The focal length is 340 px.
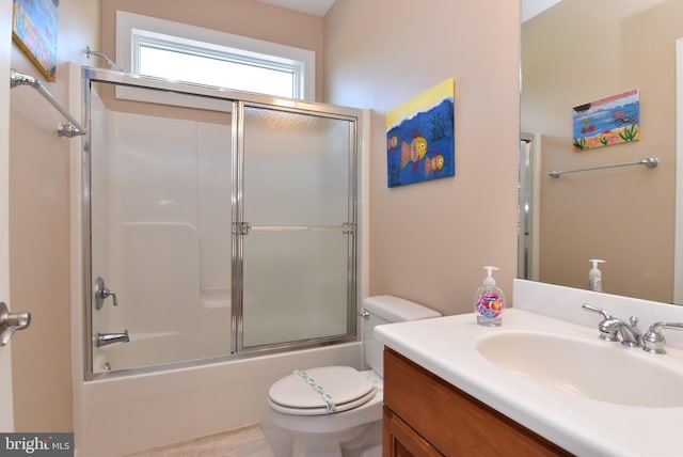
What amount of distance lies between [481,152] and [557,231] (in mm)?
409

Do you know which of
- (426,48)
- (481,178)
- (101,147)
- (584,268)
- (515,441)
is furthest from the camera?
(101,147)

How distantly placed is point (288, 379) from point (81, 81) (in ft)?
5.48

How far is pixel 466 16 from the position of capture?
137cm

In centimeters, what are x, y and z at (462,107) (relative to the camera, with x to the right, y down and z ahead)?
(50, -50, 140)

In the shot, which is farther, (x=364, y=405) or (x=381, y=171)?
(x=381, y=171)

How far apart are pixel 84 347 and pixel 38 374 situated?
46cm

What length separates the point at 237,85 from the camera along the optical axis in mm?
2725

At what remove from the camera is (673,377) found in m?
0.66

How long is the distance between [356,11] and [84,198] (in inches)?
78.7

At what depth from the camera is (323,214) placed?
221 centimetres

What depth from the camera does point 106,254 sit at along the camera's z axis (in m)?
2.06

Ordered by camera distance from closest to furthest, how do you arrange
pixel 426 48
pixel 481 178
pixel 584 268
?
pixel 584 268
pixel 481 178
pixel 426 48

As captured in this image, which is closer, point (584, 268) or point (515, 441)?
point (515, 441)

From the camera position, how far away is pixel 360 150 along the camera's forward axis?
217 cm

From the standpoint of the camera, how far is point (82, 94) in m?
1.58

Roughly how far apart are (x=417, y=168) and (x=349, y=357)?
1268mm

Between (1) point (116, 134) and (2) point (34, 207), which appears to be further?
(1) point (116, 134)

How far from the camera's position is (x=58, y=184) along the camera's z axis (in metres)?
1.39

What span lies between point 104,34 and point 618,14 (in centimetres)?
276

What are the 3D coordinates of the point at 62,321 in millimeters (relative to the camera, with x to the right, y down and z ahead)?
(-1187, 397, 1431)

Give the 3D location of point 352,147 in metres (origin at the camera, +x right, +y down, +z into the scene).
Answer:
(0.07, -0.53, 2.20)

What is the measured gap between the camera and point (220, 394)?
1.82m
